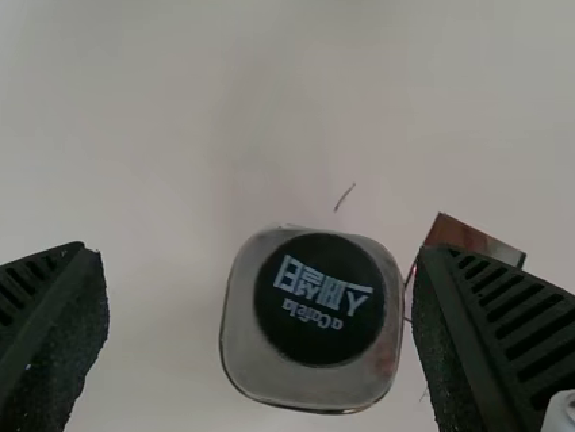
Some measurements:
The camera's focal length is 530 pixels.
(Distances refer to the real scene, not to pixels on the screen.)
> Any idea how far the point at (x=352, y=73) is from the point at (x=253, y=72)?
6.5 centimetres
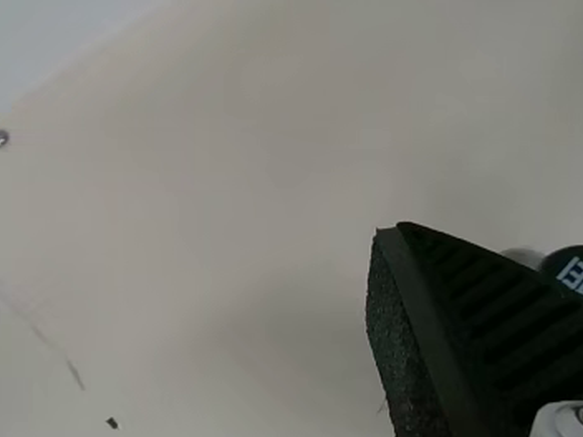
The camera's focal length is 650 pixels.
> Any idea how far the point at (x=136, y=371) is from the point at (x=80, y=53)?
22.6 centimetres
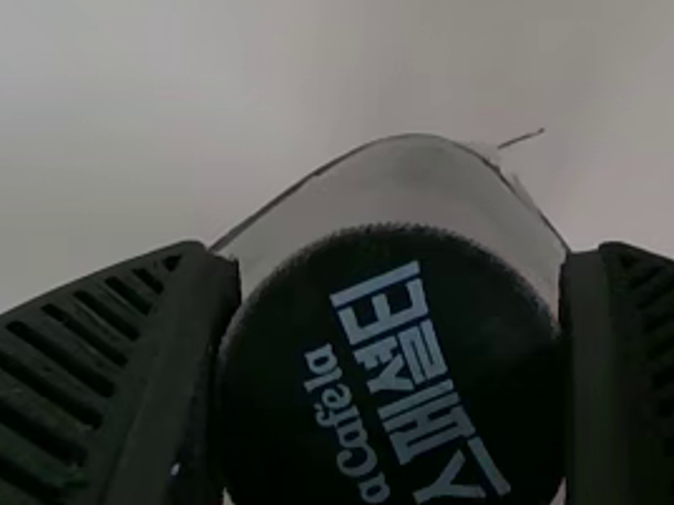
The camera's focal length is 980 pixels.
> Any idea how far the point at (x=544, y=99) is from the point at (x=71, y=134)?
14.7 centimetres
